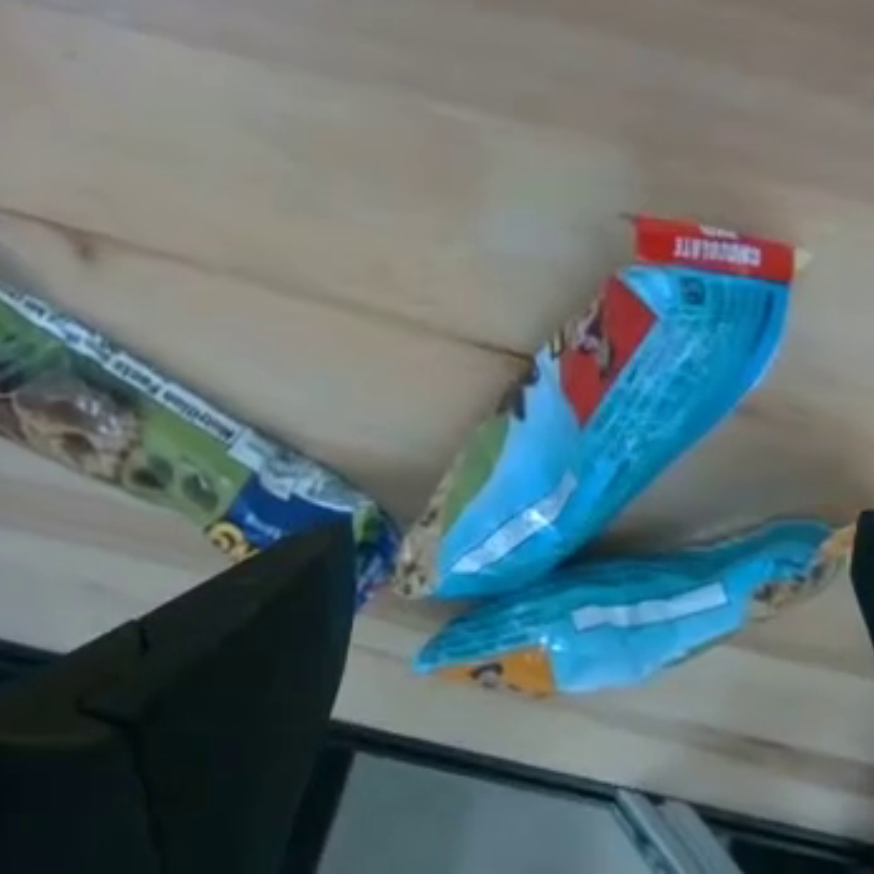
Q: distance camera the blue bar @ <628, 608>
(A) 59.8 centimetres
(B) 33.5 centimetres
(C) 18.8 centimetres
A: (C)
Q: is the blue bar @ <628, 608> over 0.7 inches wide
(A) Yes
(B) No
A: (A)
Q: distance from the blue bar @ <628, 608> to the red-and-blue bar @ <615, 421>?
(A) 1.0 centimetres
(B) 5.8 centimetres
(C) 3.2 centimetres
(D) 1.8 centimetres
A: (B)
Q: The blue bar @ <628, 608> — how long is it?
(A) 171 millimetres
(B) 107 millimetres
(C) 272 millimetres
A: (B)
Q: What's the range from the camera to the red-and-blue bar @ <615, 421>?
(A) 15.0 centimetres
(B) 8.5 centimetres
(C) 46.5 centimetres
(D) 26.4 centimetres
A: (A)
